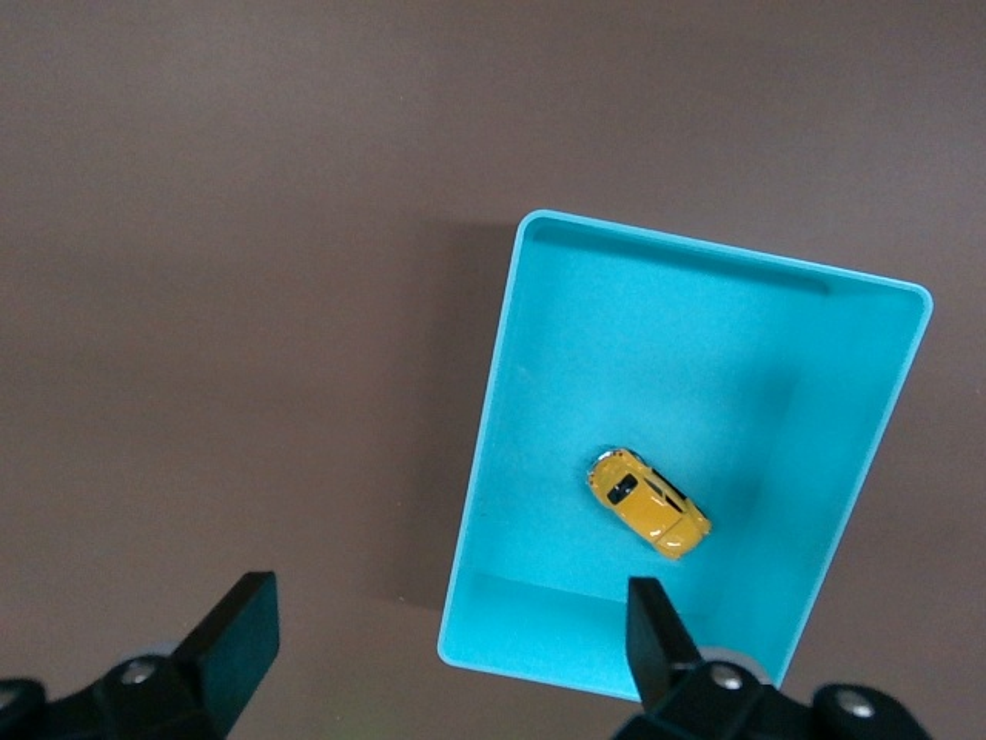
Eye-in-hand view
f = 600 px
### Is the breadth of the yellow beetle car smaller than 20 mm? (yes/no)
No

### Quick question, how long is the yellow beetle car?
About 102 mm

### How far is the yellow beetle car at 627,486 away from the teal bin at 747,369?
About 129 mm

